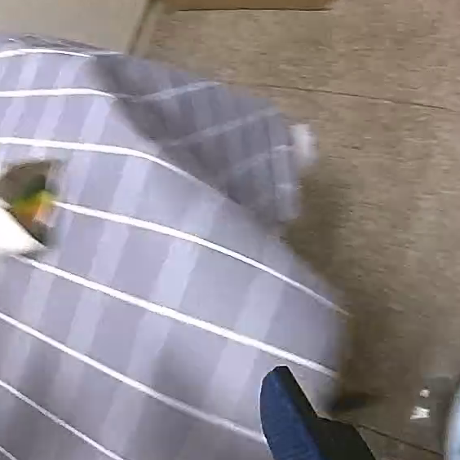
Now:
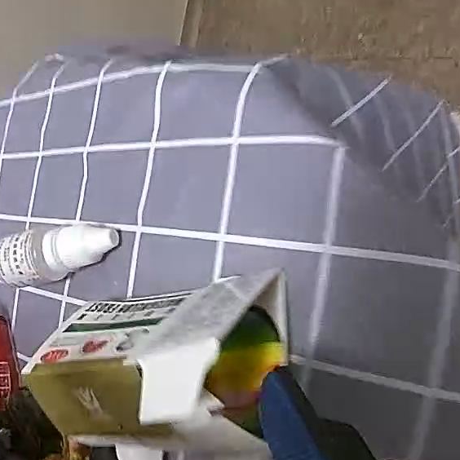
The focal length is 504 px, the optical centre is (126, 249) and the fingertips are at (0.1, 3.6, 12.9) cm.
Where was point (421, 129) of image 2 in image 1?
[240, 122]
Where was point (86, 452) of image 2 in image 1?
out of view
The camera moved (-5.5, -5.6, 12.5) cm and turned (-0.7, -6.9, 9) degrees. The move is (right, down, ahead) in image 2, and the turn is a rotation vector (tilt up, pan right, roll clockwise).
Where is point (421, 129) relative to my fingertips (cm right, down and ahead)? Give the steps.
In image 1: (240, 122)
Lens distortion: too large to triangulate
Depth ≈ 27.1 cm
Right of the camera ≈ 18.5 cm
Down from the camera ≈ -7.5 cm
Offset = (right, down, depth) − fingertips = (18.5, -7.5, 27.1) − (0.1, 3.6, 12.9) = (18.4, -11.1, 14.2) cm
Between the fingers? no
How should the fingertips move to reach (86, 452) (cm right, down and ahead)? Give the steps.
In image 1: out of view, so can't triangulate
Depth ≈ 16.9 cm
Right of the camera ≈ -1.4 cm
Down from the camera ≈ 7.3 cm
Offset = (right, down, depth) − fingertips = (-1.4, 7.3, 16.9) − (0.1, 3.6, 12.9) = (-1.5, 3.7, 4.0) cm
Between the fingers? no
